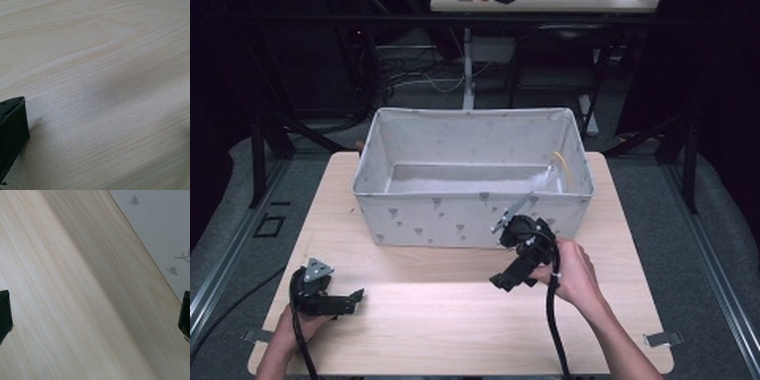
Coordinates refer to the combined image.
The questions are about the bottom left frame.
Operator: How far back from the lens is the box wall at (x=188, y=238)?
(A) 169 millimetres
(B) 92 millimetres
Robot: A
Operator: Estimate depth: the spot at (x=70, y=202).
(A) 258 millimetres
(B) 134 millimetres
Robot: A
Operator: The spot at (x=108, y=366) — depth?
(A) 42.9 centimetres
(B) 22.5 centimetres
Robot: B
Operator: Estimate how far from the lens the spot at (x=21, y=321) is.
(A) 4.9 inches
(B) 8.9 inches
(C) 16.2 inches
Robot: B
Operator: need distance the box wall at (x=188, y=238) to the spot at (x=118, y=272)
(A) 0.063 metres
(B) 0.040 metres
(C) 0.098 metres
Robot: C
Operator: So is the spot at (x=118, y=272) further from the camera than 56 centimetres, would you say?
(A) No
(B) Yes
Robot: A
